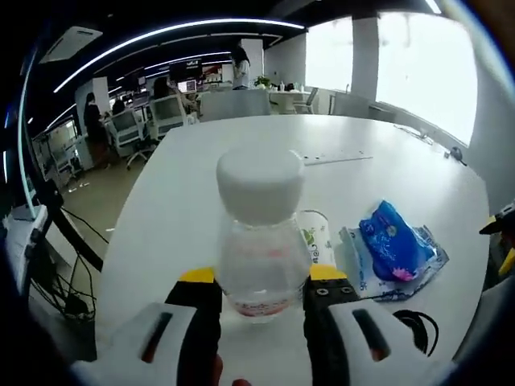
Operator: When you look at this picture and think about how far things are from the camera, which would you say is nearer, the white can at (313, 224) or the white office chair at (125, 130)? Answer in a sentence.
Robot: It looks like the white can is nearer.
